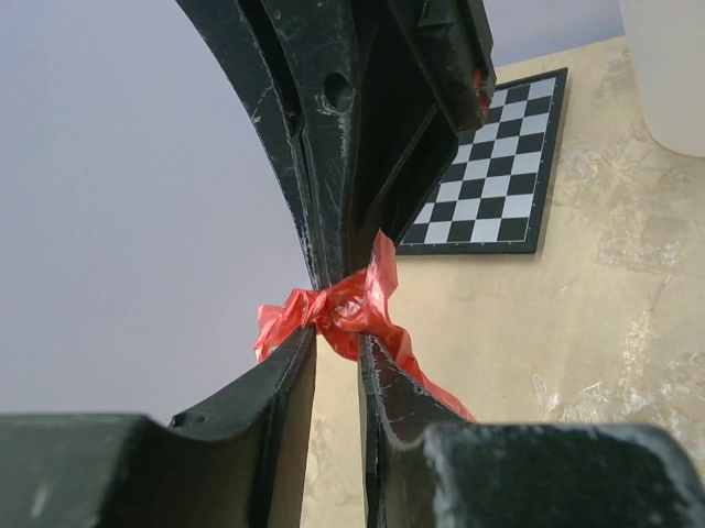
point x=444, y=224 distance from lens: 0.61 m
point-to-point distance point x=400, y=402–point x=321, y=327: 0.07 m
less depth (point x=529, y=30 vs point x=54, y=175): point x=54, y=175
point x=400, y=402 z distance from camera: 0.09 m
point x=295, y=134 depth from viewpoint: 0.12 m
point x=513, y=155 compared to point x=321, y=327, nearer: point x=321, y=327
